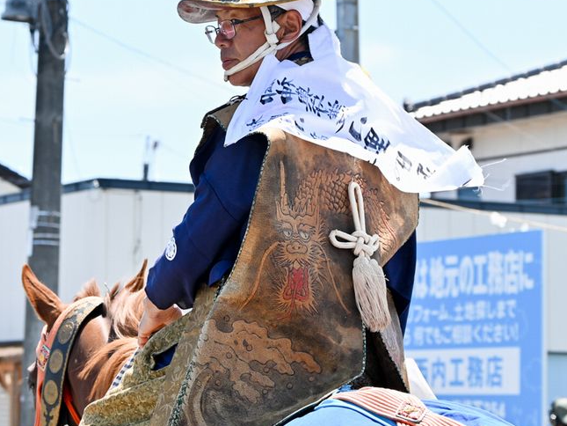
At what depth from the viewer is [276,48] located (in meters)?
3.96

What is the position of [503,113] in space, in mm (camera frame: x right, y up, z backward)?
(3873, 1758, -23196)

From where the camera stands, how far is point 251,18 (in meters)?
3.95

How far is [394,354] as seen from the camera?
383cm

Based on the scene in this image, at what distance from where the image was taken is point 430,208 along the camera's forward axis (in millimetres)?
19651

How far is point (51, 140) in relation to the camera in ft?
40.2

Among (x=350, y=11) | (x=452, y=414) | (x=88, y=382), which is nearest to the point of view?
(x=452, y=414)

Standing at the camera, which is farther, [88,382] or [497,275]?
[497,275]

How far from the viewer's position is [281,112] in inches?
147

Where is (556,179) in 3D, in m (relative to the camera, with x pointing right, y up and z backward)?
(4.64, 0.57, -22.32)

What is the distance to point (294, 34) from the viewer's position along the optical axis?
157 inches

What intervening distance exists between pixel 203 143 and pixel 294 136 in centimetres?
37

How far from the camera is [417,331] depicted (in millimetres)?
13786

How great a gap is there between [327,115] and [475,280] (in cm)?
921

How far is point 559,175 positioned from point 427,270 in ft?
30.2

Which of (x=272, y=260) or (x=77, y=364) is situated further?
(x=77, y=364)

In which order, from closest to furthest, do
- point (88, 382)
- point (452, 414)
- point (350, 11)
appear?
point (452, 414)
point (88, 382)
point (350, 11)

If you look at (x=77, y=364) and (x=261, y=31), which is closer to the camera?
(x=261, y=31)

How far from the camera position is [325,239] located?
3690mm

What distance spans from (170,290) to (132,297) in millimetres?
1368

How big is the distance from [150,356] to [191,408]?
442 millimetres

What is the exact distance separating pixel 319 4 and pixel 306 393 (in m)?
1.22

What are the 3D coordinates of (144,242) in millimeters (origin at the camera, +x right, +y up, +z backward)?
(-1965, -417, -18660)
